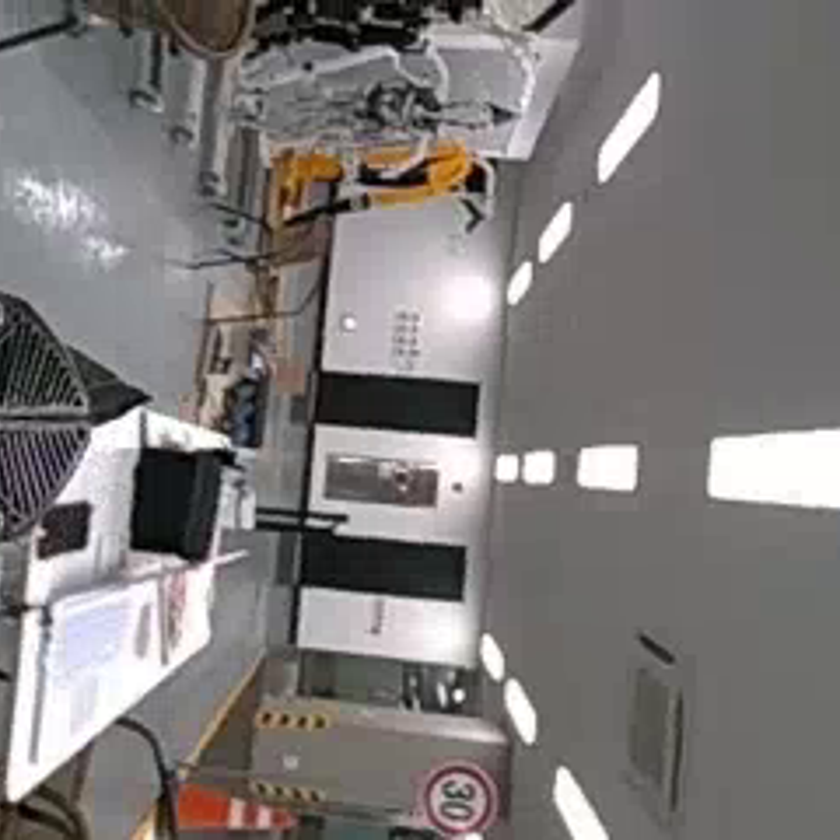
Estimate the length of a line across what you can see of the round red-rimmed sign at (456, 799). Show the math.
True span: about 47.8 cm
Edge pixels: (421, 799), (498, 799)
Apparent span = 498 - 421 = 77 px
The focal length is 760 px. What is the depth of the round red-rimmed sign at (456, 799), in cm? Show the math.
Depth = focal length * true span / apparent span = 760 * 47.8 / 77 = 471.8 cm
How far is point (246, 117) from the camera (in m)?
4.68
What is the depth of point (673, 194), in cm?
420.4
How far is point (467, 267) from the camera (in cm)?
822.2
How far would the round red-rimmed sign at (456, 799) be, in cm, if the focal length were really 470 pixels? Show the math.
Depth = focal length * true span / apparent span = 470 * 47.8 / 77 = 291.8 cm
